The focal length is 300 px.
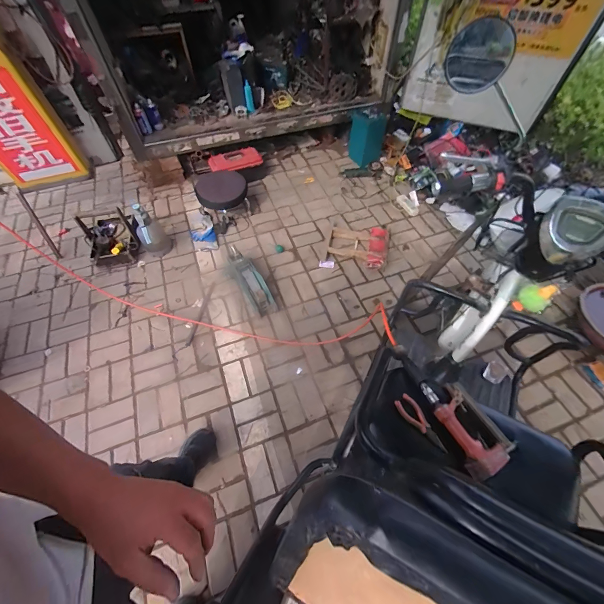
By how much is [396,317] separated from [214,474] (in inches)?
38.61

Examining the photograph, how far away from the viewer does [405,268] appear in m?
1.700

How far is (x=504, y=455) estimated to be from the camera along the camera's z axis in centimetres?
65.8

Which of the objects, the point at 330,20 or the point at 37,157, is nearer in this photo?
the point at 37,157

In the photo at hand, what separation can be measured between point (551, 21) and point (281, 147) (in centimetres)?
170.1

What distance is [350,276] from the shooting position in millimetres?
1697

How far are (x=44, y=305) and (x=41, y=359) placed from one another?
1.140 ft

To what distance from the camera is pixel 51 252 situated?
1.802 metres

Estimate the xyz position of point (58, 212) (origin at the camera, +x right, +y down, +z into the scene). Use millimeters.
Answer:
(-1671, -613, 2041)

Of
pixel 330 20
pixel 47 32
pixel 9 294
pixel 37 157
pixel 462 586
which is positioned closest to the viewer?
pixel 462 586

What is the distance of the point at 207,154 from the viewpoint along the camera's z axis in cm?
210.0

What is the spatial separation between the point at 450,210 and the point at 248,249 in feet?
4.438

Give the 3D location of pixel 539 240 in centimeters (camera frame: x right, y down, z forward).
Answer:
(56.9, -14.7, 71.2)

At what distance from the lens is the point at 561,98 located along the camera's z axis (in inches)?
73.53

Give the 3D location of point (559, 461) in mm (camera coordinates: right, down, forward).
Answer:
(597, 370, 690)

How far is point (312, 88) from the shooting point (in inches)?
87.15

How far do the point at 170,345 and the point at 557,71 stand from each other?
251.0 centimetres

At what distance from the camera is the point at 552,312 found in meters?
1.567

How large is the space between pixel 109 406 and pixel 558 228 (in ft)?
5.574

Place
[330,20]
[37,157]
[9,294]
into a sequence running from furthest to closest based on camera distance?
[330,20]
[9,294]
[37,157]

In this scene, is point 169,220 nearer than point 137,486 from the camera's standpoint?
No

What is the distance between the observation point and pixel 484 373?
1122 mm

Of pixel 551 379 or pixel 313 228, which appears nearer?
pixel 551 379
